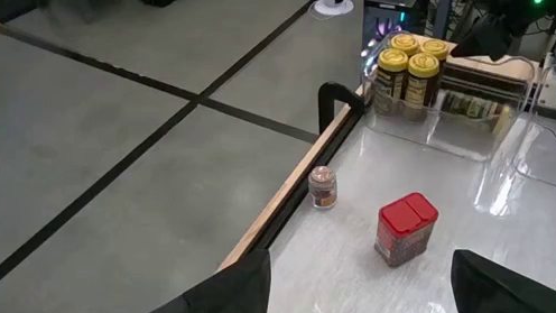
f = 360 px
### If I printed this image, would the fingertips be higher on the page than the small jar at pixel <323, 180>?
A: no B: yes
A: no

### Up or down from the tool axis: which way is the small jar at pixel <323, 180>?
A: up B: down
B: down

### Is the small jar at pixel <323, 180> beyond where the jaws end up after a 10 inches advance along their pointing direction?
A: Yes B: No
A: Yes

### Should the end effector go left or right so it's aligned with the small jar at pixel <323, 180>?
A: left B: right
A: left

